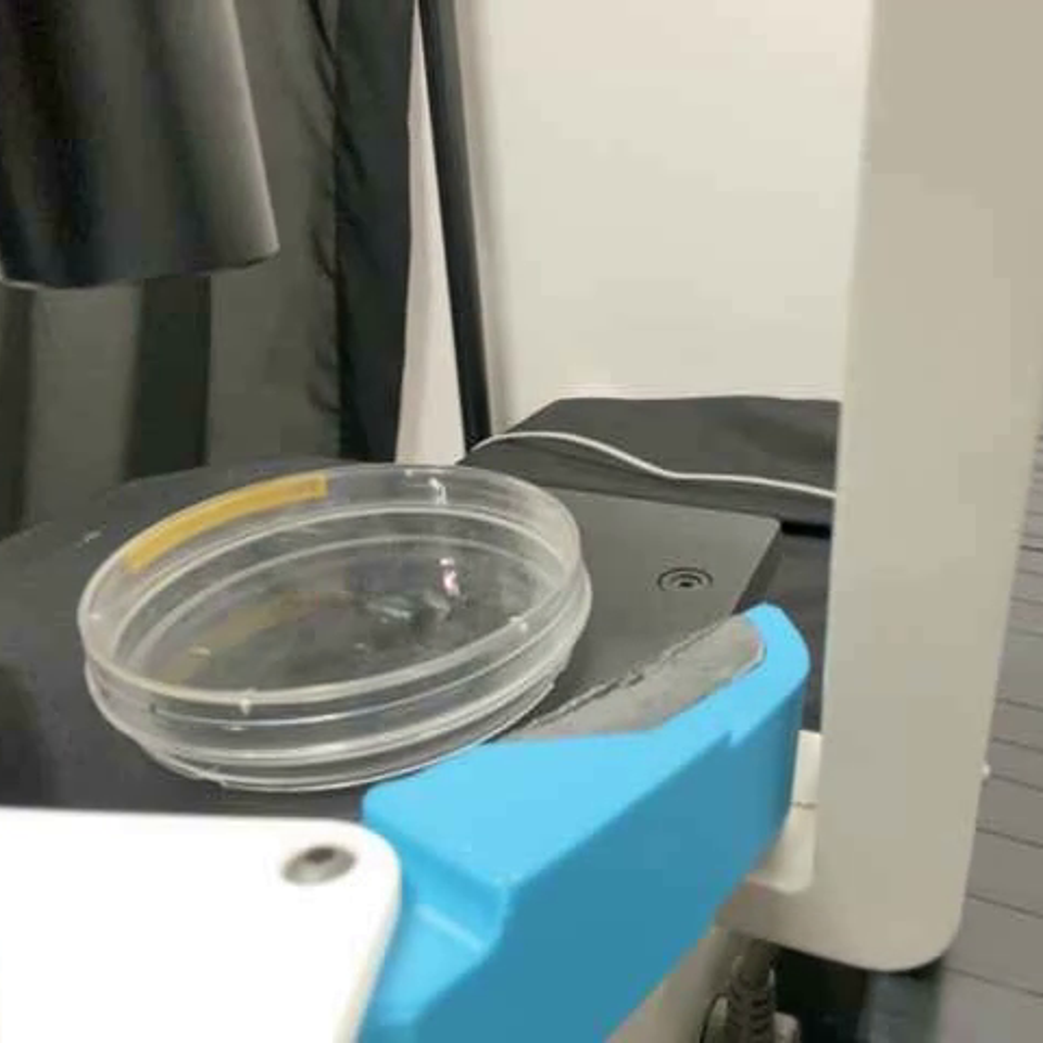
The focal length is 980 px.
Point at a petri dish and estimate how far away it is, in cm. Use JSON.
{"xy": [331, 629], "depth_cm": 19.6}
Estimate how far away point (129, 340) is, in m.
0.818
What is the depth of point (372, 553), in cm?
22.0
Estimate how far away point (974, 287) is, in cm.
10.3
